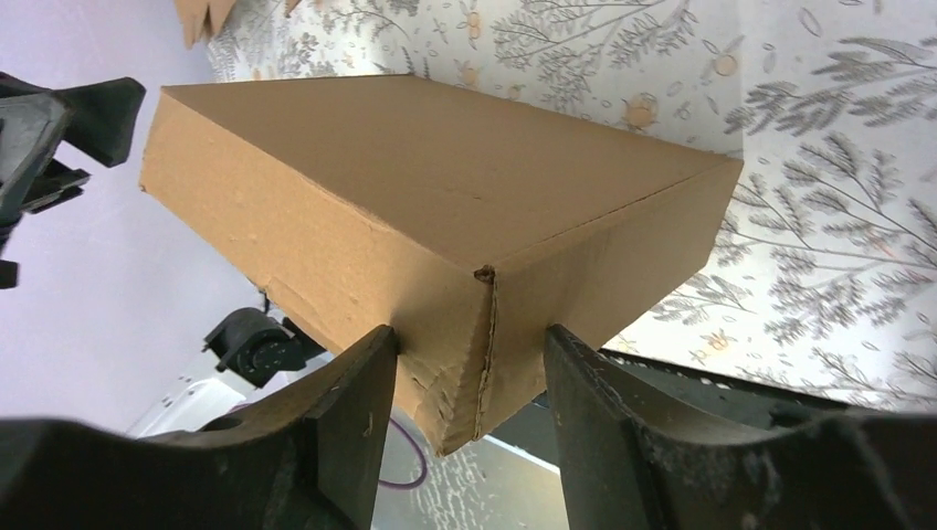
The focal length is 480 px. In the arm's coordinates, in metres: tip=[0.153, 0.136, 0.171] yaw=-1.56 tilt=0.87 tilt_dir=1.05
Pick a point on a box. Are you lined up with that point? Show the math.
Box: at (431, 209)
Spot straight below the gripper: (470, 329)
Offset right in the picture ~ -0.021 m
Offset up in the picture ~ 0.034 m
Picture right, in the arm's axes = (cos(yaw), sin(yaw)) = (cos(-1.56), sin(-1.56)) = (0.011, -1.000)
Picture up, in the arm's axes = (-sin(yaw), cos(yaw)) = (1.000, 0.011)
Move = offset right * picture right + offset up * picture up = -0.021 * (0.011, -1.000) + 0.034 * (1.000, 0.011) = (0.034, 0.021) m
Goal = tip + move = (0.153, 0.136) + (0.034, 0.021) = (0.187, 0.157) m
Distance to move = sqrt(0.034**2 + 0.021**2) = 0.040 m
Lined up (within 0.02 m)? 0.040 >= 0.02, so no
